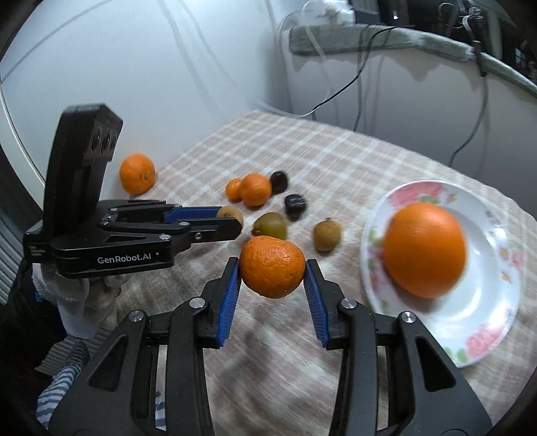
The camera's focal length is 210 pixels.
> How about the small brown fruit at pixel (327, 232), does it exceed 1 centimetre across?
A: No B: Yes
B: Yes
> Can you tell how far the small brown fruit at pixel (327, 232) is from the camera?
A: 47.7 centimetres B: 17.3 centimetres C: 10.4 centimetres D: 28.7 centimetres
B: 17.3 centimetres
